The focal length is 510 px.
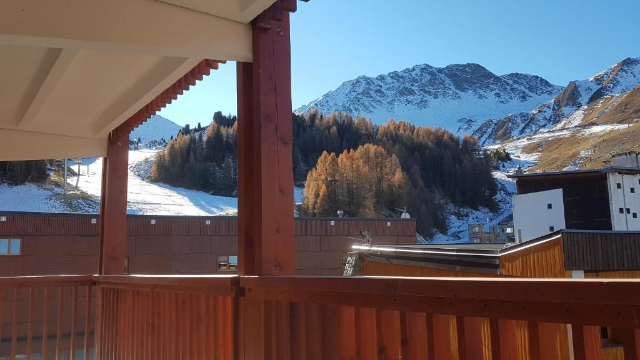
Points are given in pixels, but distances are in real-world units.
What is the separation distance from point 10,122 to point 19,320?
45.0ft

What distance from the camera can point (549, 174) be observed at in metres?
31.0

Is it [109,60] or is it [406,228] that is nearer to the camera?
[109,60]

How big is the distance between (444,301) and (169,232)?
64.1ft

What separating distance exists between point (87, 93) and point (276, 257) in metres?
2.73

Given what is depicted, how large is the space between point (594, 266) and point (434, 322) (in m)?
10.7

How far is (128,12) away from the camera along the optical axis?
2326 mm

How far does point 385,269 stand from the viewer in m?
14.4

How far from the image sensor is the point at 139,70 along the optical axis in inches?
144

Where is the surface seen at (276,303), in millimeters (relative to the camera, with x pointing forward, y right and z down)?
(2014, -172, 490)

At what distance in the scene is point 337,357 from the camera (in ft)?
5.44

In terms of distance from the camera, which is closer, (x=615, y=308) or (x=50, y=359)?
(x=615, y=308)

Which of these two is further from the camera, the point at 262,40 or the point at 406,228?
the point at 406,228

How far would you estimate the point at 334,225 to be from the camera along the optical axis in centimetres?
2444

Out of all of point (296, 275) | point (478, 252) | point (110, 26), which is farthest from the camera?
point (478, 252)

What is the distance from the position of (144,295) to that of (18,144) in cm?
268

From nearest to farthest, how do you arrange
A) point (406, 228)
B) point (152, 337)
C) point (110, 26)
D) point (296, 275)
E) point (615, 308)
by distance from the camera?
1. point (615, 308)
2. point (296, 275)
3. point (110, 26)
4. point (152, 337)
5. point (406, 228)

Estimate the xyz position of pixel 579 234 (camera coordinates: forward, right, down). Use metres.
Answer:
(10.27, 5.26, 1.09)

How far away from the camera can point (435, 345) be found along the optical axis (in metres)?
1.25

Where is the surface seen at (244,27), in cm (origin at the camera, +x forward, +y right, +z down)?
(255, -38, -77)

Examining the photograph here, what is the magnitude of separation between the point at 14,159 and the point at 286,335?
4335 millimetres

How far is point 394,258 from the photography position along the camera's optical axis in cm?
1371

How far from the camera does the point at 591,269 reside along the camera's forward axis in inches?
408
